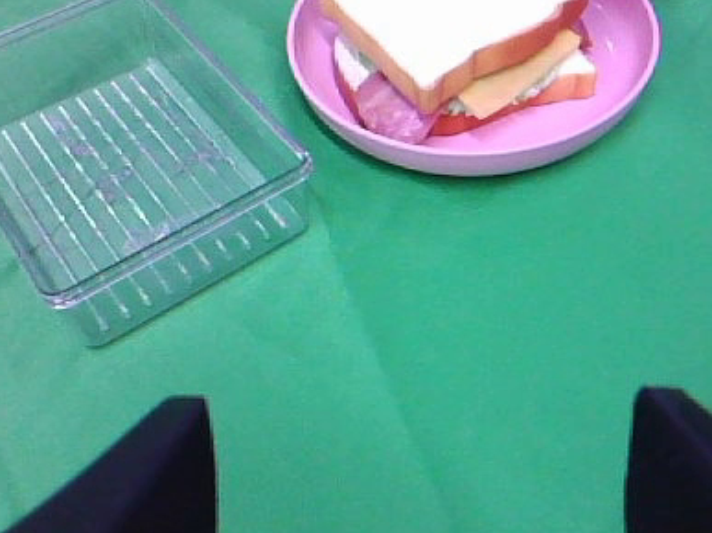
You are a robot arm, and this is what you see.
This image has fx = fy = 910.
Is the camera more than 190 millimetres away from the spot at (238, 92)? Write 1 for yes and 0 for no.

1

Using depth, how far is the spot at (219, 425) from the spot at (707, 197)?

267 millimetres.

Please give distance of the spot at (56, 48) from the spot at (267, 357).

233 millimetres.

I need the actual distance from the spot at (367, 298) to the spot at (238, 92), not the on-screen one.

128 millimetres.

